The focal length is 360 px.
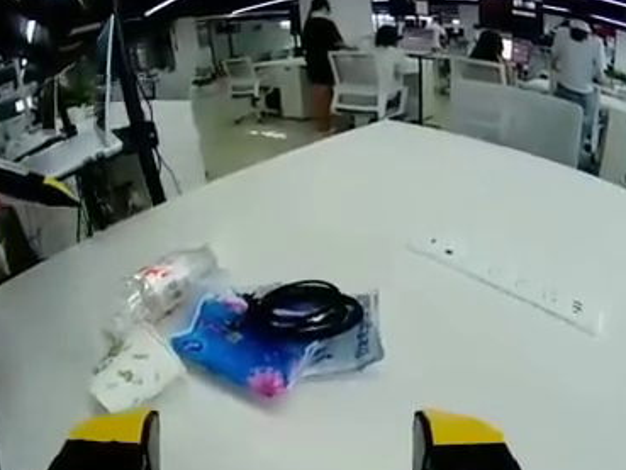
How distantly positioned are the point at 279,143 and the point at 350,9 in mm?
2821

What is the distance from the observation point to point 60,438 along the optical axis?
24.1 centimetres

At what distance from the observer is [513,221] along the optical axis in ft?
1.78

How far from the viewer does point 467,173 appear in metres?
0.72

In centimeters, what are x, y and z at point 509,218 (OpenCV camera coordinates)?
(33.8, -3.2, 55.0)

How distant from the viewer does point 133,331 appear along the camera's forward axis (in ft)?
0.95

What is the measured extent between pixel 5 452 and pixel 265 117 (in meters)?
4.76

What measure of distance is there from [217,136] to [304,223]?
383.0cm

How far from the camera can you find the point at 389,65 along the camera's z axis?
107.16 inches

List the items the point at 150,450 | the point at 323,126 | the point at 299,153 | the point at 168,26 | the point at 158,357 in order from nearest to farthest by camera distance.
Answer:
1. the point at 150,450
2. the point at 158,357
3. the point at 299,153
4. the point at 323,126
5. the point at 168,26

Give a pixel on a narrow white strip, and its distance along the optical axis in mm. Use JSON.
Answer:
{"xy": [508, 282], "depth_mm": 411}

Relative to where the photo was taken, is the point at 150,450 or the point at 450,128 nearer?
the point at 150,450

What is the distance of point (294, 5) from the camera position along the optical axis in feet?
16.25

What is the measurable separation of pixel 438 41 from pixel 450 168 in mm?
2978

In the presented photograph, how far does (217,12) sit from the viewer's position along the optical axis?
463.8 centimetres

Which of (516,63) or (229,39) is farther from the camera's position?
(229,39)

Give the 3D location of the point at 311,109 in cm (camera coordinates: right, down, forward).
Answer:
(0.0, -153.1, 419.7)

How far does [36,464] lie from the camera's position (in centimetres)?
20.9
